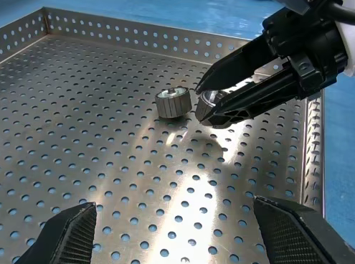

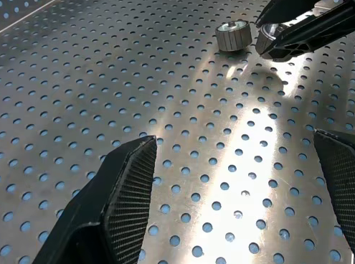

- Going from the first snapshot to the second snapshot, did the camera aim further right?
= no
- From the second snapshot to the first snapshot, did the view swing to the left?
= no
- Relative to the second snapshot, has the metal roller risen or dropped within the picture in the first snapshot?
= dropped
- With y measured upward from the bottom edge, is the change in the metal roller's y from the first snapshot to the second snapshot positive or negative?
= positive
